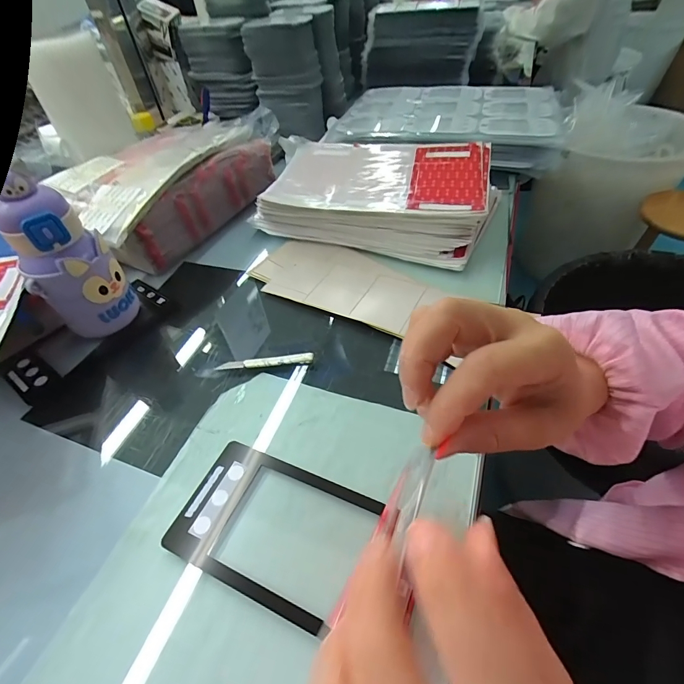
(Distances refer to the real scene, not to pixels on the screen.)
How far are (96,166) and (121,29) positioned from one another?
394mm

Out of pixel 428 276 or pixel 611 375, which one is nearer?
pixel 611 375

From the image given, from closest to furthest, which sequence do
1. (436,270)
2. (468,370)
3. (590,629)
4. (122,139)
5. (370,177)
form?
(468,370) < (590,629) < (436,270) < (370,177) < (122,139)

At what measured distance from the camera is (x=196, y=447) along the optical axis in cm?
37.0

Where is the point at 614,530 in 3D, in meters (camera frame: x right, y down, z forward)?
(0.222, 0.154, 0.309)

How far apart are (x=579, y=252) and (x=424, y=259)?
1.38 metres

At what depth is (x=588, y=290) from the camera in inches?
31.41

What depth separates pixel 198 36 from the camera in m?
0.78

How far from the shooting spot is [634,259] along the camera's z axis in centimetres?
84.5

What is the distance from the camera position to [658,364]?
0.896 feet

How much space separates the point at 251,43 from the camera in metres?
0.75

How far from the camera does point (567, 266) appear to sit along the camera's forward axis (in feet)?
2.64

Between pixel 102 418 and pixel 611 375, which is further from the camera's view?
pixel 102 418

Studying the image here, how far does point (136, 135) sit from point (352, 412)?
2.492ft

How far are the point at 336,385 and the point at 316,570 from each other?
0.572ft

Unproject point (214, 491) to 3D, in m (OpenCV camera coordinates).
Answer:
(-0.112, 0.131, 0.332)

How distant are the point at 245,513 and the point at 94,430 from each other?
1.041ft

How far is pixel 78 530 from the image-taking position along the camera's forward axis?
16.68 inches

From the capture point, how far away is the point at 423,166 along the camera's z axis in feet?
1.89

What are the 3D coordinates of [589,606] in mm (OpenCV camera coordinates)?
(239, 255, 365)

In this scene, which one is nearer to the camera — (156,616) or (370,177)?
(156,616)

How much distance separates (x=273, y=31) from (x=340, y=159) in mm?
350

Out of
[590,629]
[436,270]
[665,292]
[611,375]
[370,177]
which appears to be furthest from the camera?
[665,292]
